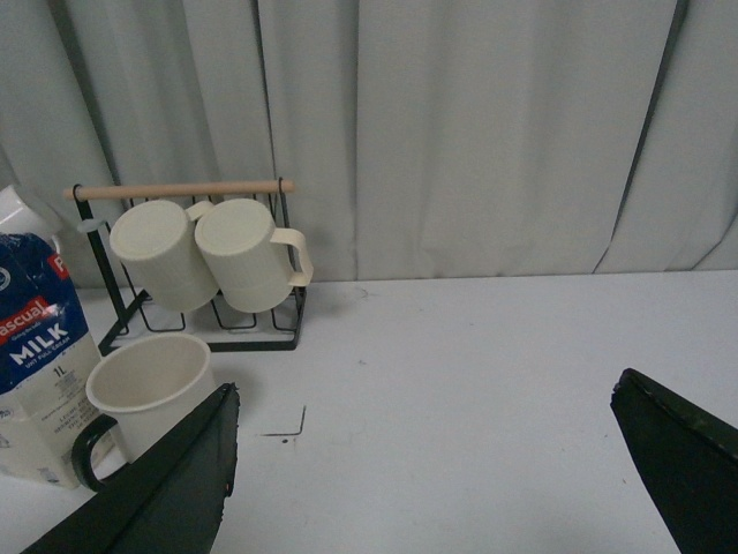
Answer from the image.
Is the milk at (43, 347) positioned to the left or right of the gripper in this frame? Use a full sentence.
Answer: With the gripper as reference, the milk at (43, 347) sits to the left.
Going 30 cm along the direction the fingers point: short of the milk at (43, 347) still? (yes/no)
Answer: No
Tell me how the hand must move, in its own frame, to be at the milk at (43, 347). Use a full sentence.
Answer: Measured from the fingertips in the end effector's frame, the milk at (43, 347) lies 24.0 cm left, 13.2 cm down and 17.9 cm forward.
